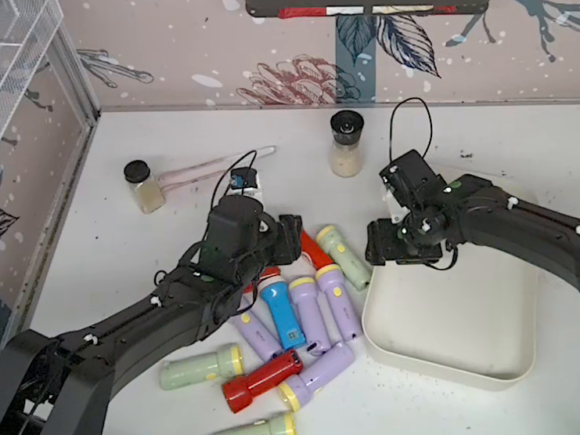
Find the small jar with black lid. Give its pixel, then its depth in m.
(149, 192), 1.019 m
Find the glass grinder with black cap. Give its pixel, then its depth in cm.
(345, 125), 104.9 cm
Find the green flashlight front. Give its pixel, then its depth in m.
(280, 429), 0.781 m
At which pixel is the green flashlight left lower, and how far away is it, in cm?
(228, 360), 84.7 cm
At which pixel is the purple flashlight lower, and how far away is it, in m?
(318, 372), 0.839 m
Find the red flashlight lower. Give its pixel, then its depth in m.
(239, 393), 0.817 m
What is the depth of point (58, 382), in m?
0.479
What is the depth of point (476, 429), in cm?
82.4
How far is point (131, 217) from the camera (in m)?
1.065
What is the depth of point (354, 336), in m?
0.888
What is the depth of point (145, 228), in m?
1.049
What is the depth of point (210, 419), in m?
0.837
